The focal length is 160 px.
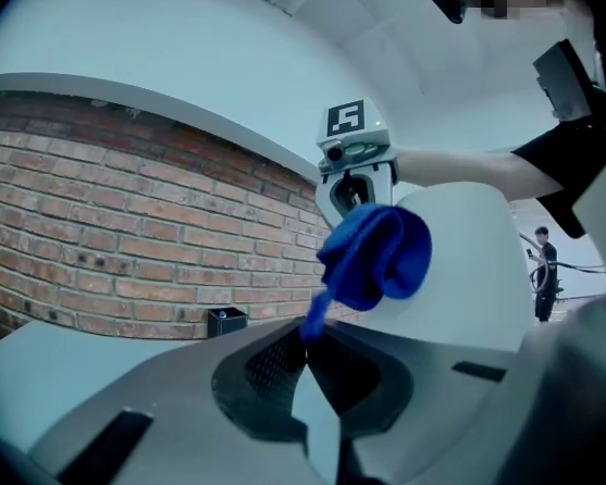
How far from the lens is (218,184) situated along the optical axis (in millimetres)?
505

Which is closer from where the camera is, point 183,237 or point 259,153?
point 183,237

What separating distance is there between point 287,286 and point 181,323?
40.6 centimetres

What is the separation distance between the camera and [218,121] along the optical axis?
0.396 metres

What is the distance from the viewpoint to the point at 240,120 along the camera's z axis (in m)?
0.418

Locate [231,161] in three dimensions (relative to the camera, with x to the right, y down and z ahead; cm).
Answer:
(-26.3, -29.4, 53.3)

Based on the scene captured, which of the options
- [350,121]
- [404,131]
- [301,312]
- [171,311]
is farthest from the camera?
[404,131]

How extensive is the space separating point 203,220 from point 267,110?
44.3cm

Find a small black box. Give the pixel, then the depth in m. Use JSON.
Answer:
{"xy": [226, 322], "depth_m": 0.390}

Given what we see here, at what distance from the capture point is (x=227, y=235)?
1.719 ft

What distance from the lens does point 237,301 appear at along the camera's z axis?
0.530 meters

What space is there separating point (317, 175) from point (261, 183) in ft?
0.802

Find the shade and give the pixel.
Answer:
(469,272)

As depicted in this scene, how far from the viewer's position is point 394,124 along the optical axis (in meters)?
1.618

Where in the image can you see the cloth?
(376,255)

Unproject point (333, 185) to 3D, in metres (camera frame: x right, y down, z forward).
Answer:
(0.039, -0.073, 0.201)

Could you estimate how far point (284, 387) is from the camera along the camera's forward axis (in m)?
0.079

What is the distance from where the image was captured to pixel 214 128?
16.73 inches

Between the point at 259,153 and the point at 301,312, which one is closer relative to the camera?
the point at 259,153

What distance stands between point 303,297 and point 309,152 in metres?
0.615
